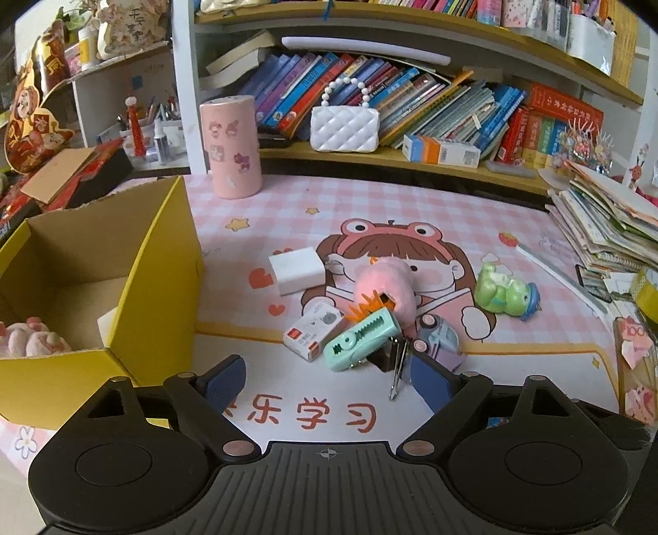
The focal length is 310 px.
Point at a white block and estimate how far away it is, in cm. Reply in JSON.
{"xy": [298, 270], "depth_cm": 31.2}
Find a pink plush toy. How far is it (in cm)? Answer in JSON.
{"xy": [389, 277], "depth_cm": 27.2}
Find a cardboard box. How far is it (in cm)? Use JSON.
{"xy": [126, 250], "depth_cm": 30.7}
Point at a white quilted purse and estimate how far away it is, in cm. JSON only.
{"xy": [339, 129], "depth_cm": 50.7}
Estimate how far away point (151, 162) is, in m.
0.644
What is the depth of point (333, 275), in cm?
34.6
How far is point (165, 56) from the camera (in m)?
0.628
